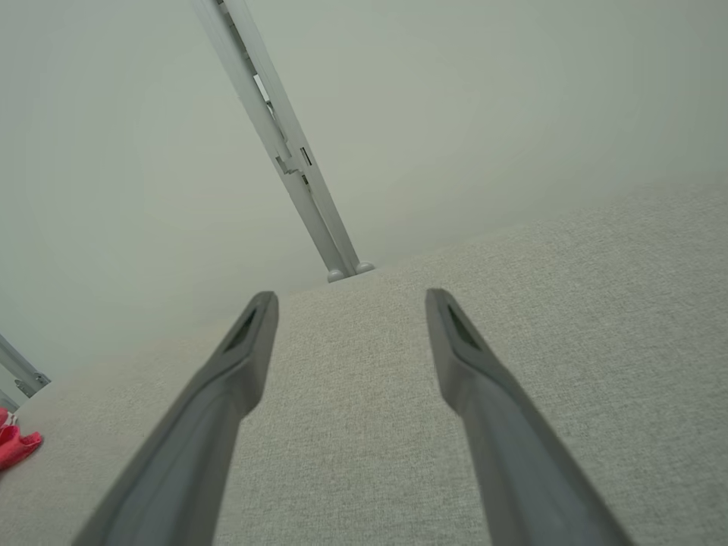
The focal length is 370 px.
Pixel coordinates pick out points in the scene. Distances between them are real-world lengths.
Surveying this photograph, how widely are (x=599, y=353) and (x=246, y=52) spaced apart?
0.662 metres

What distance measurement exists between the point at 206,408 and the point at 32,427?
592 millimetres

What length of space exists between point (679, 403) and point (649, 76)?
0.606m

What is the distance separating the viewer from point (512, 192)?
699 millimetres

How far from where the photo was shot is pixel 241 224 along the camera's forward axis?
30.28 inches

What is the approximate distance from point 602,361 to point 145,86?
782 millimetres

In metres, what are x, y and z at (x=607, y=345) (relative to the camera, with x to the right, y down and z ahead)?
(0.159, 0.048, 0.254)

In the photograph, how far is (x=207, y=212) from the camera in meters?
0.761

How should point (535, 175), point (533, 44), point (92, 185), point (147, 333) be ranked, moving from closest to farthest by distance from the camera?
point (533, 44), point (535, 175), point (92, 185), point (147, 333)

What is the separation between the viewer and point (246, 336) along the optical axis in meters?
0.089

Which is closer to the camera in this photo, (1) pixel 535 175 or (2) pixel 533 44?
(2) pixel 533 44

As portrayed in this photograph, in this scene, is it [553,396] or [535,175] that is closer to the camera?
[553,396]

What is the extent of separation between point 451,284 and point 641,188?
0.241m

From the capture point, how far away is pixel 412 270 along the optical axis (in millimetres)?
440

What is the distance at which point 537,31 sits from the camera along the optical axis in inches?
22.54

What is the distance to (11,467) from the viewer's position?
39.2cm

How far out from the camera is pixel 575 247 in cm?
35.9

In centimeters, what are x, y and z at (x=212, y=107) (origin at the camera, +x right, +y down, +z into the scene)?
(-27.3, -30.1, 65.7)

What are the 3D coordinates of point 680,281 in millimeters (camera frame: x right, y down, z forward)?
(227, 6, 279)

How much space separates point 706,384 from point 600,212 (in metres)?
0.233

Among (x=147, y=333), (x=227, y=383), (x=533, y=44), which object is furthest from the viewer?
(x=147, y=333)

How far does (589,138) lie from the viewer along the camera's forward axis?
0.645m

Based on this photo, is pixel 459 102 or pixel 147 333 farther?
pixel 147 333
